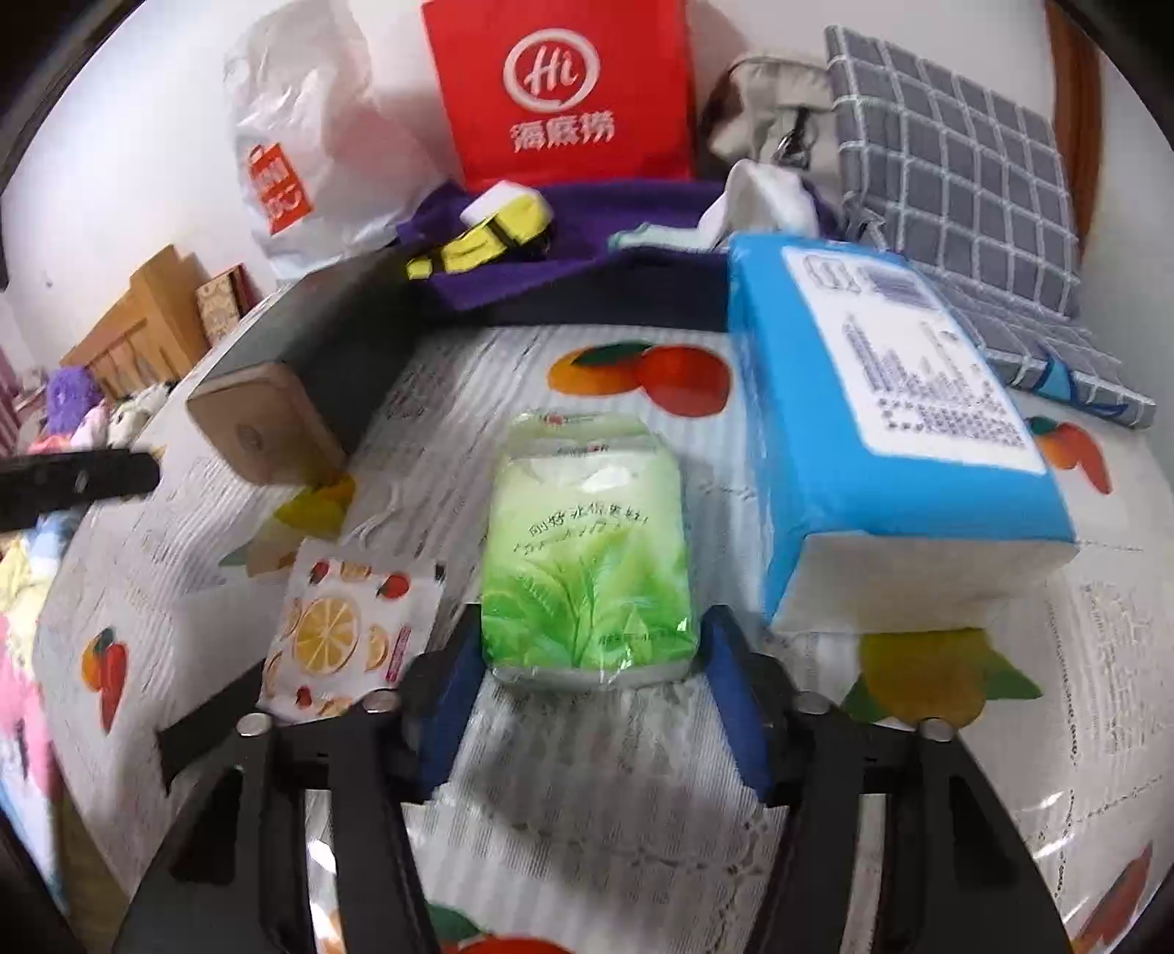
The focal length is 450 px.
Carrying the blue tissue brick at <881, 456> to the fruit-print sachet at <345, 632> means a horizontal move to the left in the frame.
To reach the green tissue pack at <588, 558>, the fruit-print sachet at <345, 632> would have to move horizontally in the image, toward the right.
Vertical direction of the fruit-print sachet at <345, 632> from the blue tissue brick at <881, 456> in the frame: down
